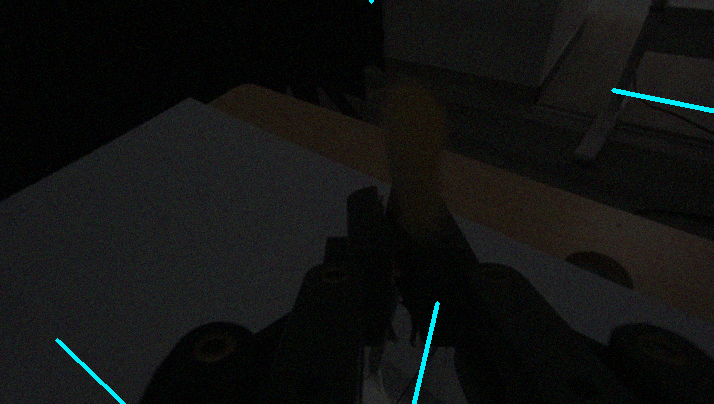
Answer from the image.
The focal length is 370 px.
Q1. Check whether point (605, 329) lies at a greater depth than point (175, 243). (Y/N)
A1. N.

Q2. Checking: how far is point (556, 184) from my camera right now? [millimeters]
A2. 1258

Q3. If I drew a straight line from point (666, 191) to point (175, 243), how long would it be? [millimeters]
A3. 1455

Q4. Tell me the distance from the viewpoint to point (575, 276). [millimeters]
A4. 271

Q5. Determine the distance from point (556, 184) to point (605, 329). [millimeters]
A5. 1152

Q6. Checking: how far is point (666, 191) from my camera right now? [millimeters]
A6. 1187

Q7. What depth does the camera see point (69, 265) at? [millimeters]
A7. 334

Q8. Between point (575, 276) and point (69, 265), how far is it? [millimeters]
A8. 431

